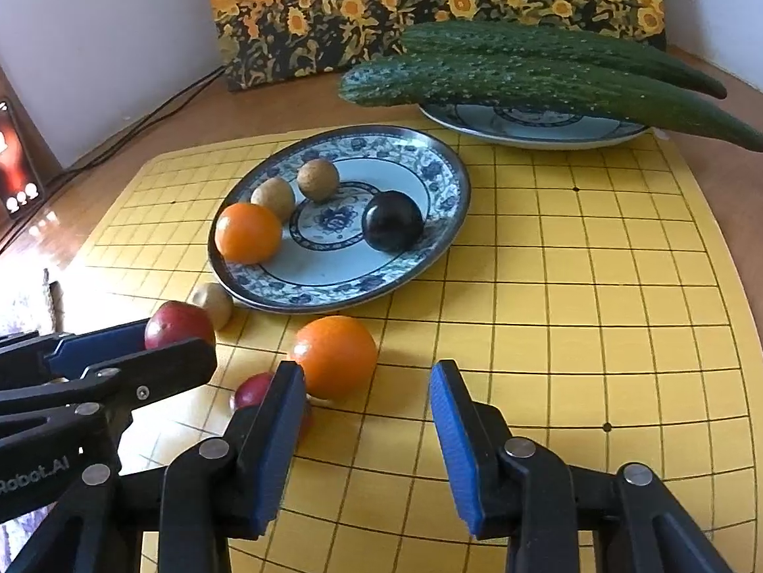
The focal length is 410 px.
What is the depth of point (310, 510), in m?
0.13
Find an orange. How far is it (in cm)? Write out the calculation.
Position in the image: (334, 349)
Edges: (317, 320), (352, 390)
Apparent size = √((352 - 317)² + (390 - 320)²) = 78 px
True size ≈ 3.0 cm
Distance from the camera = focal length × true size / apparent size = 410 × 3.0 / 78 = 15.8 cm
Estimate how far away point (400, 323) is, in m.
0.18
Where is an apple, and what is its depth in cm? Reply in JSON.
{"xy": [177, 323], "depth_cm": 15.0}
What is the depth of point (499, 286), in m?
0.18
